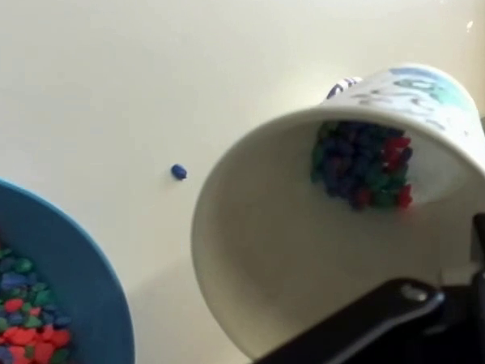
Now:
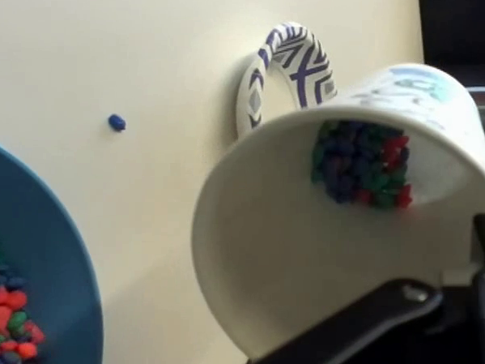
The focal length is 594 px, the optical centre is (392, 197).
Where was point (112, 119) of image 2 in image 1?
[175, 169]
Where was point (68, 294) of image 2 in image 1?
[106, 336]
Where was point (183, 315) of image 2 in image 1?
[229, 354]
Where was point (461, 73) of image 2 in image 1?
out of view
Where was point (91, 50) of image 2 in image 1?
[160, 106]
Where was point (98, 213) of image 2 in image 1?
[154, 255]
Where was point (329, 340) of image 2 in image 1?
on the gripper
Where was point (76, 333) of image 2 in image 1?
out of view
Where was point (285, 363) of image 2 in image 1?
on the gripper
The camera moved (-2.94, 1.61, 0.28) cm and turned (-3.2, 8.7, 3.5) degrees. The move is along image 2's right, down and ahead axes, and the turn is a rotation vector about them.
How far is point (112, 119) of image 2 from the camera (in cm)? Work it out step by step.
In image 1: (175, 169)
Lens distortion: small
Without the rotation = (175, 169) rotated by (3.2, -8.7, -3.5) degrees = (62, 150)
Disparity in x = 62 - 112 = -50 px
Pixels from centre = 62 - 392 = -330 px
Depth = (focal length * move right - pixels from centre * move ahead) / disparity = (594 * (-2.94) - (-330) * 0.28) / (-50) = (-1746.36 - (-92.4)) / (-50) = -1653.96 / (-50) = 33.1 cm
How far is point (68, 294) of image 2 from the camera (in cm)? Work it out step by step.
In image 1: (106, 336)
Lens distortion: small
Without the rotation = (106, 336) rotated by (3.2, -8.7, -3.5) degrees = (-1, 334)
Disparity in x = -1 - 68 = -69 px
Pixels from centre = -1 - 392 = -393 px
Depth = (focal length * move right - pixels from centre * move ahead) / disparity = (594 * (-2.94) - (-393) * 0.28) / (-69) = (-1746.36 - (-110.04)) / (-69) = -1636.32 / (-69) = 23.7 cm
